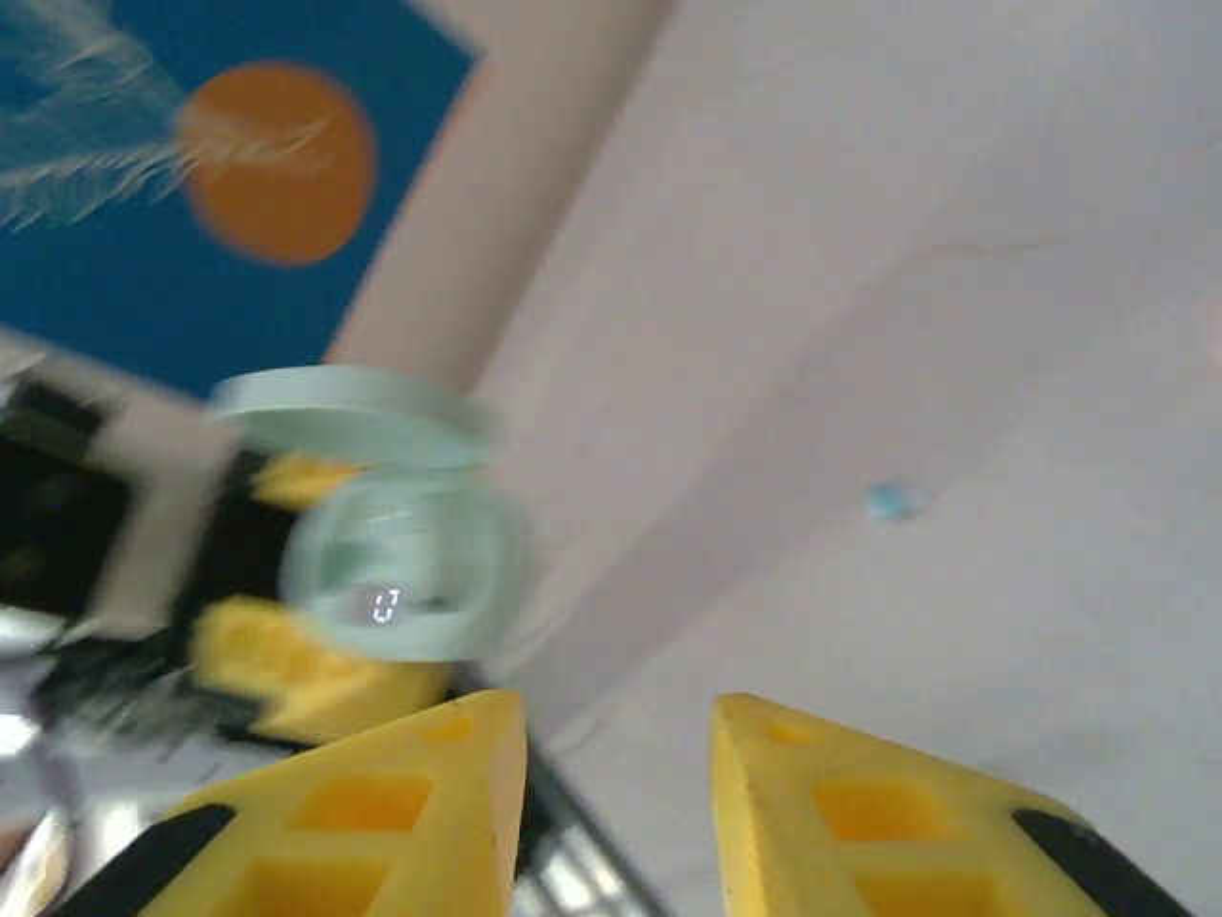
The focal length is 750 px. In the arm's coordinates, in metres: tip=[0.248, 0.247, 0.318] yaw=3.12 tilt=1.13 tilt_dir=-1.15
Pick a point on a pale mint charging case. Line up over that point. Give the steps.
Pale mint charging case: pixel (405, 568)
Going straight down, the gripper lands at: (1139, 817)
Gap right in the image ≈ -0.059 m
Gap up in the image ≈ 0.036 m
Image right, in the arm's axes = (cos(yaw), sin(yaw)) = (cos(3.12), sin(3.12)) = (-1.000, 0.022)
Image up, in the arm's axes = (-sin(yaw), cos(yaw)) = (-0.022, -1.000)
Move = gap right × image right + gap up × image up = -0.059 × (-1.000, 0.022) + 0.036 × (-0.022, -1.000) = (0.058, -0.037) m
Goal = tip + move = (0.248, 0.247) + (0.058, -0.037) = (0.306, 0.210) m
Distance to move = √(0.058² + (-0.037)²) = 0.069 m
Lined up before the move (within 0.02 m)? 0.069 ≥ 0.02, so no
